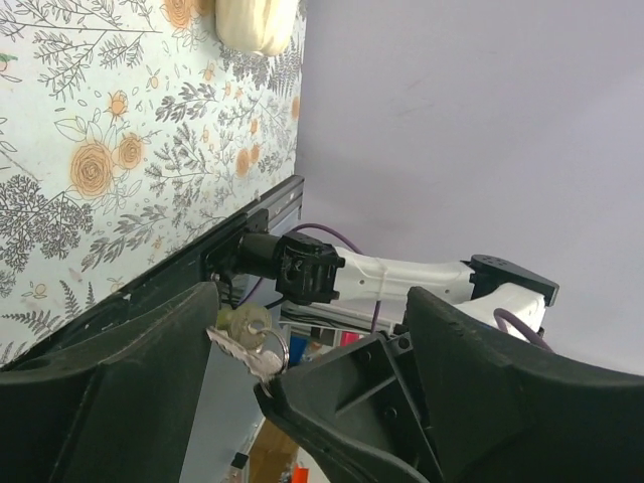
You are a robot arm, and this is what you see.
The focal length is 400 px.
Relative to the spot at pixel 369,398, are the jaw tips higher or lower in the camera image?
higher
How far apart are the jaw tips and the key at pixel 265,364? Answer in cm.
3.1 cm
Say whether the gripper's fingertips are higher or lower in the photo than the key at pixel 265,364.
higher
